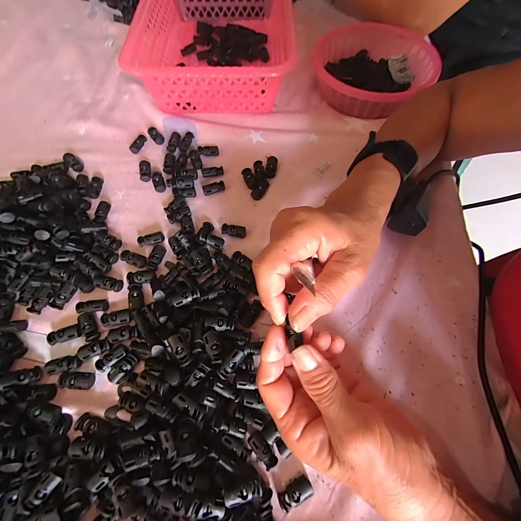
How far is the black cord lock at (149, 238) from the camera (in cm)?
28.7
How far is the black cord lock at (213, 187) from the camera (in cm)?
31.8
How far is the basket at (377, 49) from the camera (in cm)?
37.9
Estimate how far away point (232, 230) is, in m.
0.291
